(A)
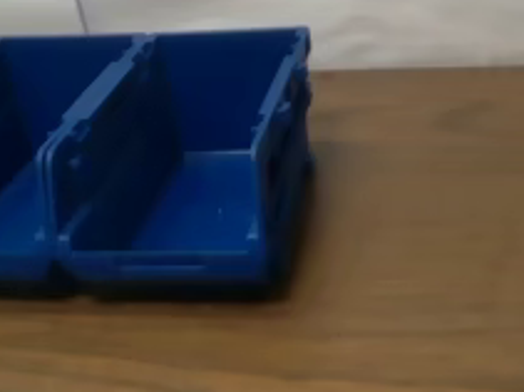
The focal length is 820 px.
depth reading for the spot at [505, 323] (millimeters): 351
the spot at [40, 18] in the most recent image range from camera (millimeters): 633
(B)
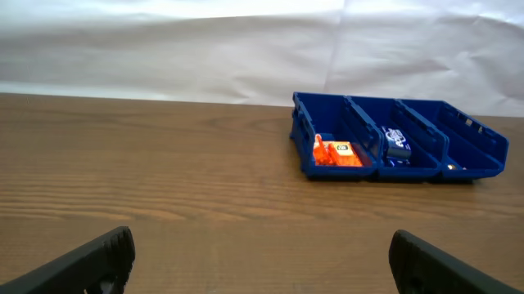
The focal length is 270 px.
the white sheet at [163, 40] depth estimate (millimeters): 532
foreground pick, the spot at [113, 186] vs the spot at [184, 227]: spot at [184, 227]
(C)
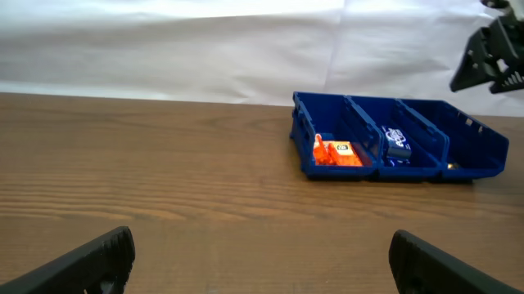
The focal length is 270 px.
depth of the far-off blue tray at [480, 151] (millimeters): 414
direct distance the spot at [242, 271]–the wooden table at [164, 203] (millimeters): 136
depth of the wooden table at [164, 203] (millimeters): 334
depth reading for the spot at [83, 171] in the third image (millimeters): 375
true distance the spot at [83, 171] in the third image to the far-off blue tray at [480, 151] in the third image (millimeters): 599
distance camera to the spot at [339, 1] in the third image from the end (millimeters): 572
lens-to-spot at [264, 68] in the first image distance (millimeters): 480
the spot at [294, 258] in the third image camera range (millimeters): 282
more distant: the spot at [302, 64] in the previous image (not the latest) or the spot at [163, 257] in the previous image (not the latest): spot at [302, 64] in the previous image (not the latest)
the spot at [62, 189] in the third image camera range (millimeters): 340
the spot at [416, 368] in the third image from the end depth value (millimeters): 336
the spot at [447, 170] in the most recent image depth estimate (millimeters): 387
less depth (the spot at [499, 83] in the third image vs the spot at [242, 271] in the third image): spot at [242, 271] in the third image
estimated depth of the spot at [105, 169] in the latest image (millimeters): 382
